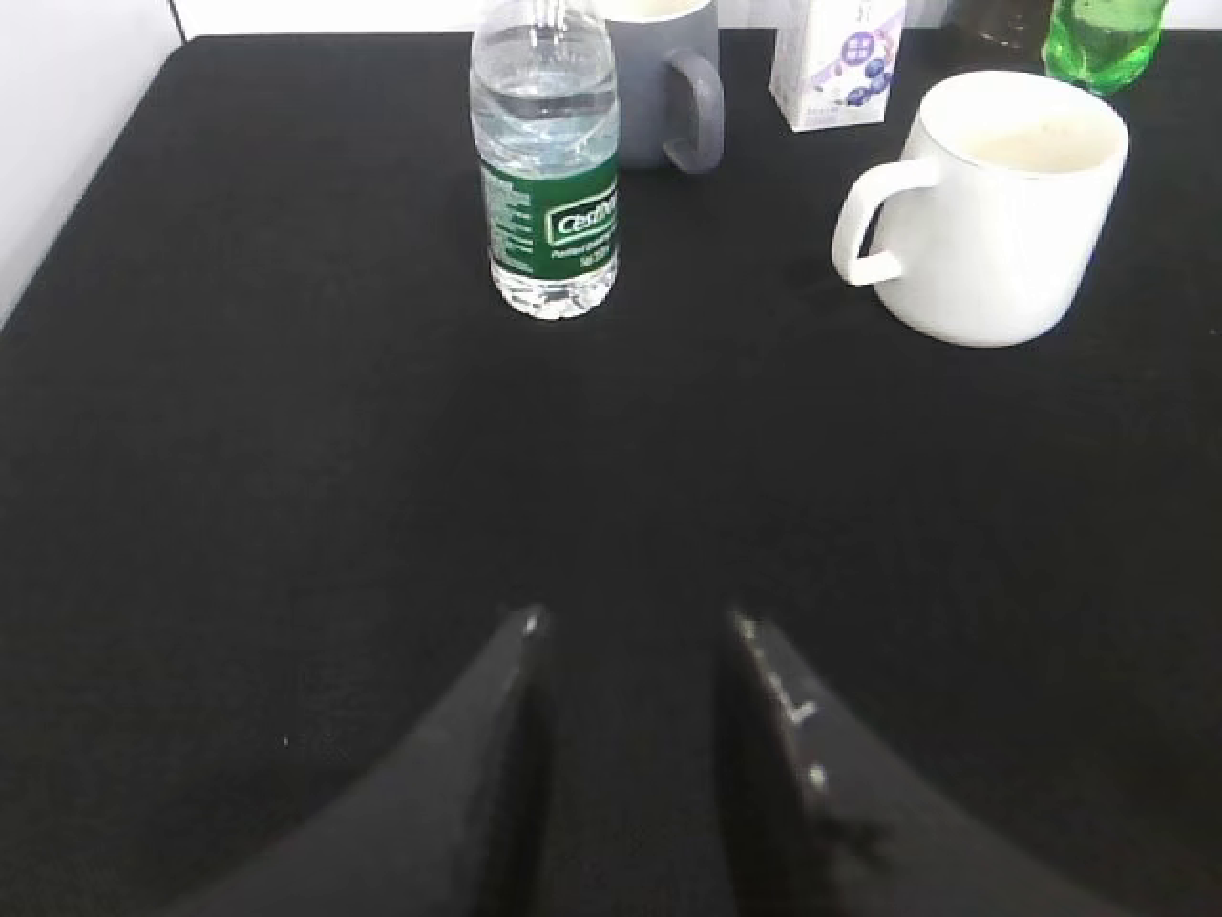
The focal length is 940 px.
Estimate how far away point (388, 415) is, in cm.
37.9
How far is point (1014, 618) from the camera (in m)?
0.32
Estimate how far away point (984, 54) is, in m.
0.55
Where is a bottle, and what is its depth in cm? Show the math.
Location: (545, 104)
Edge pixels: (482, 159), (615, 159)
Span in pixels = 615 - 482 = 133 px
True span ≈ 5.3 cm
Distance from the camera = focal length × true span / span in pixels = 940 × 5.3 / 133 = 37.5 cm
